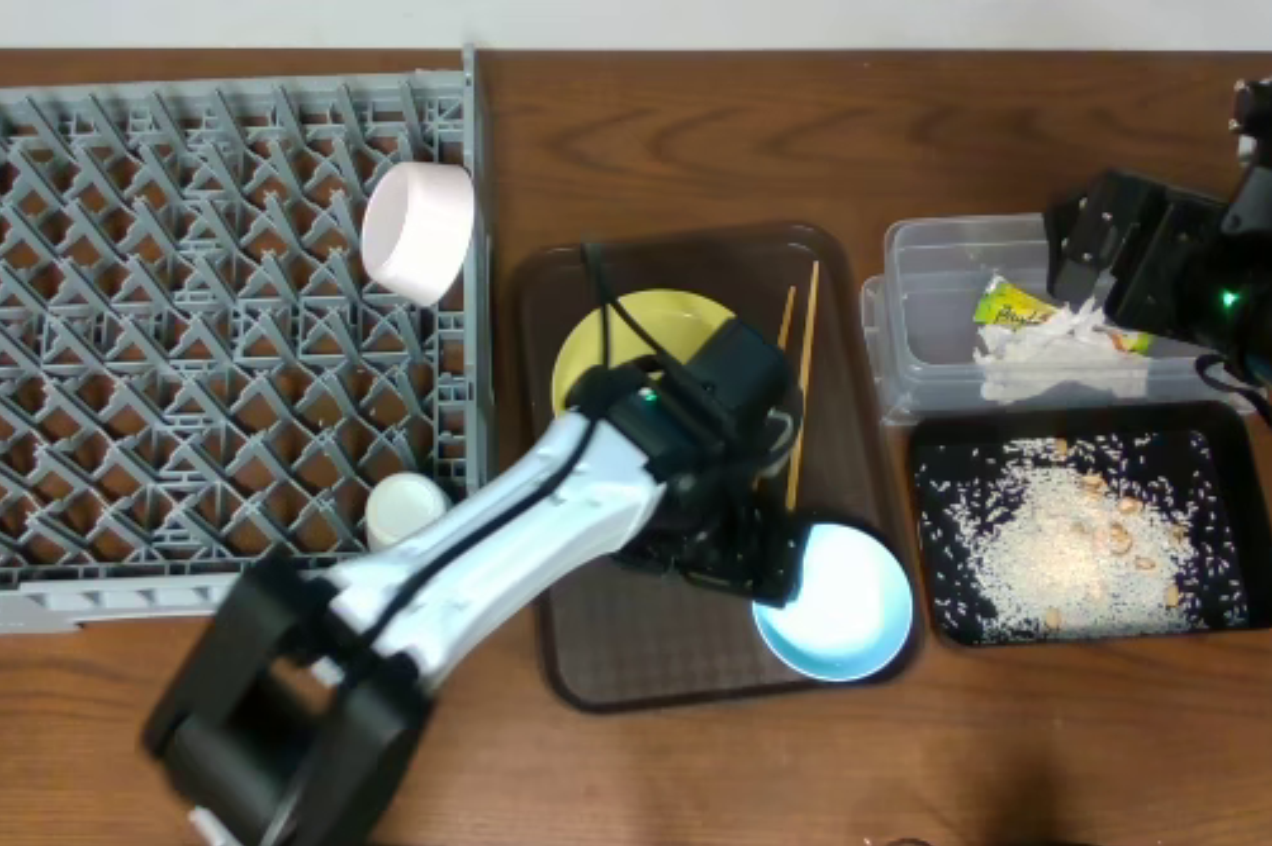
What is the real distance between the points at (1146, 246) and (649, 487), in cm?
26.3
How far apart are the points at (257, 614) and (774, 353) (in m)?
0.328
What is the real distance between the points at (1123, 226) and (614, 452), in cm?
27.2
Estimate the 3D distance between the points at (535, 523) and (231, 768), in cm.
16.3
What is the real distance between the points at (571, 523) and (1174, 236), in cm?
31.6
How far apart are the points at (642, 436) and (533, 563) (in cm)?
10.1
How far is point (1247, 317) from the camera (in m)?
0.512
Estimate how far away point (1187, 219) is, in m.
0.544
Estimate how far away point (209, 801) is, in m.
0.469
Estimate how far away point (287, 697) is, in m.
0.500
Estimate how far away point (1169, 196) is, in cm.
54.6
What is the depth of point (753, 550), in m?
0.725
